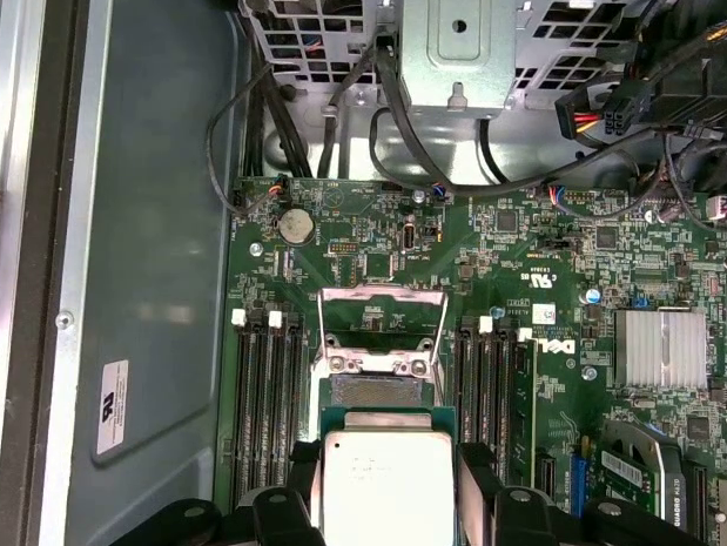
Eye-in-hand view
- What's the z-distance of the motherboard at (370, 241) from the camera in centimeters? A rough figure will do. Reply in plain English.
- 27 cm from the camera.
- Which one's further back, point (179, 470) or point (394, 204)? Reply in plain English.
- Point (394, 204) is the more distant one.
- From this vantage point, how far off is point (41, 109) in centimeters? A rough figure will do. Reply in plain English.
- Its depth is about 13 cm.
